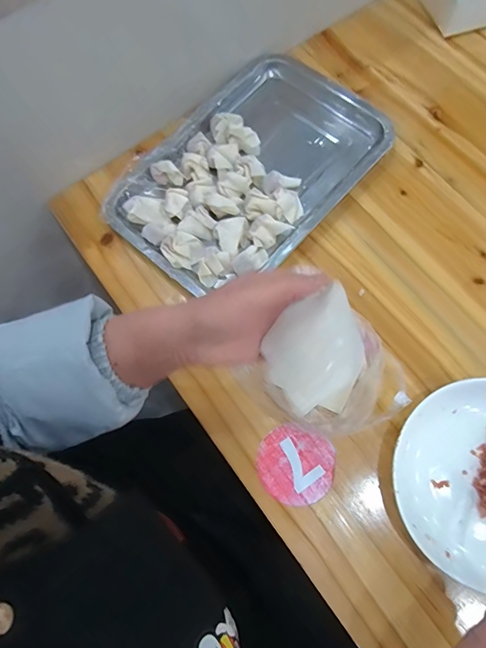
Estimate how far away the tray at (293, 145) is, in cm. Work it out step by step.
Edge pixels: (335, 82), (158, 266)
Physical span: about 29.1 cm
Span in pixels = sqrt((335 - 158)^2 + (266 - 82)^2) = 255 px
Focal length: about 410 px
Distance from the camera = focal length * physical span / span in pixels = 410 * 29.1 / 255 = 46.8 cm
